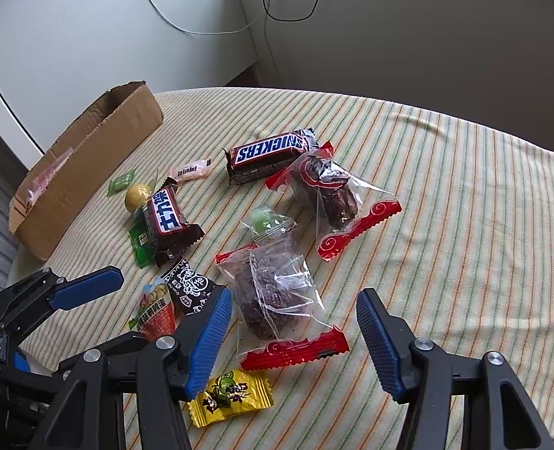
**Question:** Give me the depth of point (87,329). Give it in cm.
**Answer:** 16.4 centimetres

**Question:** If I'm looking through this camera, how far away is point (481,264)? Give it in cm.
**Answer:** 12.2 centimetres

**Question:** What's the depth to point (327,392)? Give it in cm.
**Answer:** 11.1 centimetres

